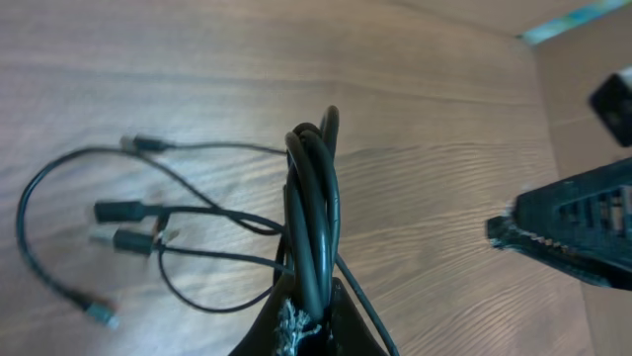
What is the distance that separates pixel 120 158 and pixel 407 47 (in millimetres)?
474

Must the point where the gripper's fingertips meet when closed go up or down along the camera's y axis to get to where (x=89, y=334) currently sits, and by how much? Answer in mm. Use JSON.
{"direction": "down", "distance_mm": 102}

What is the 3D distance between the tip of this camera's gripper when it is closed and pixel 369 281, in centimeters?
37.3

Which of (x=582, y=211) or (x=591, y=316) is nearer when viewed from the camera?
(x=582, y=211)

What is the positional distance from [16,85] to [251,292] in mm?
289

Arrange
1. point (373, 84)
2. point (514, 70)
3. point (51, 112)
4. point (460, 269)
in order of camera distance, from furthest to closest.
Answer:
1. point (514, 70)
2. point (460, 269)
3. point (373, 84)
4. point (51, 112)

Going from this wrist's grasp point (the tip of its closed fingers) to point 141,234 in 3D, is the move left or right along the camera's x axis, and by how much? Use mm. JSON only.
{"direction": "left", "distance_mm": 168}

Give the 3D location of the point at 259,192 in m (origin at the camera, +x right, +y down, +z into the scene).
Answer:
(-0.068, 0.016, 0.376)

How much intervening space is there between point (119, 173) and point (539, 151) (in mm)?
858

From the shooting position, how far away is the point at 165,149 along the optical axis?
0.329 metres

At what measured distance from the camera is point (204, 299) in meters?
0.329

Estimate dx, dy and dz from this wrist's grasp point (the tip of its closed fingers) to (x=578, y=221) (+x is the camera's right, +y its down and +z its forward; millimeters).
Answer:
(112, -16, 40)

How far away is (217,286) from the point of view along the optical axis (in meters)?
0.338

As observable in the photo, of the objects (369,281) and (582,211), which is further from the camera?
(369,281)

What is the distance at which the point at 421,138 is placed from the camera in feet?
1.772

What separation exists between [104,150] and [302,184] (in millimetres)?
294

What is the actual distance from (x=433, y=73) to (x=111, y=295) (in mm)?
578

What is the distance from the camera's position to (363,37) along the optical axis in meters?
0.504

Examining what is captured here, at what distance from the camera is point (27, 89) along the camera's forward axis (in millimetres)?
277

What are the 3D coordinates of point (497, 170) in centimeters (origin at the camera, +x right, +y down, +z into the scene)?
(36.8, -1.6, 65.2)

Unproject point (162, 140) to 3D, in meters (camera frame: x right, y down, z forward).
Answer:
(-0.159, -0.039, 0.328)

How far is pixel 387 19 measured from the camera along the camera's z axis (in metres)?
0.538

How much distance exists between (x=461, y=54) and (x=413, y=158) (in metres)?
0.283

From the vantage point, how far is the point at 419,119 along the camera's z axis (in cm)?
54.6

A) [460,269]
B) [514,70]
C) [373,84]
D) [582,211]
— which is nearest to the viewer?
[582,211]

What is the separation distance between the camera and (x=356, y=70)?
485 mm

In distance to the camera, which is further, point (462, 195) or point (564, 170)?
point (564, 170)
